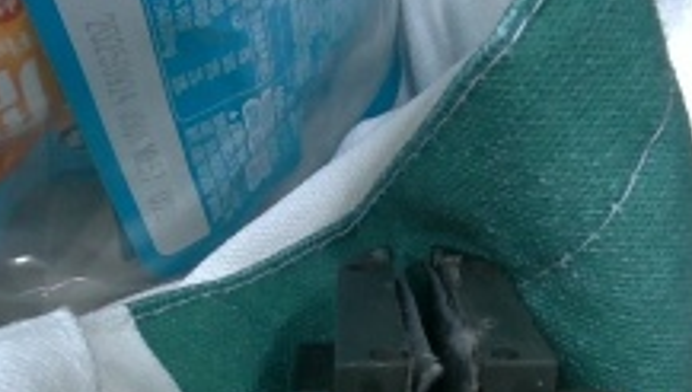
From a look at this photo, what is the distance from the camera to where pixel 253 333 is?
0.326 feet

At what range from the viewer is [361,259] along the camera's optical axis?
0.10m

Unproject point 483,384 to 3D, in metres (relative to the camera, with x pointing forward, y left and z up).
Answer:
(0.072, -0.015, -0.020)

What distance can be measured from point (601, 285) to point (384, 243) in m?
0.03

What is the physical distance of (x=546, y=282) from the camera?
0.09 m

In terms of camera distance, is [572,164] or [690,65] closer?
[572,164]

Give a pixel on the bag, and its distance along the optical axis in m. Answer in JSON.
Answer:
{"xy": [575, 196], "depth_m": 0.099}

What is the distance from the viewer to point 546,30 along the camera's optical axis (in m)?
0.10

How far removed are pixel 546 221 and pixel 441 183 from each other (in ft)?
0.06

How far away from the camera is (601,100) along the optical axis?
9.8 cm

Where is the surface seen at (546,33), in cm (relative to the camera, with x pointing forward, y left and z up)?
(9.7, -2.8, 2.2)

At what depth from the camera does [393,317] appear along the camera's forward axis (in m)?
0.08

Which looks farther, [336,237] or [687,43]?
[687,43]

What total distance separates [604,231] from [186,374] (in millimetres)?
64

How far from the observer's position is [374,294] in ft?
0.29

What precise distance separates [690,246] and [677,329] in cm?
1.5

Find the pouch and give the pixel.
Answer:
[164,52]

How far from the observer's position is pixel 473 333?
7.7 centimetres
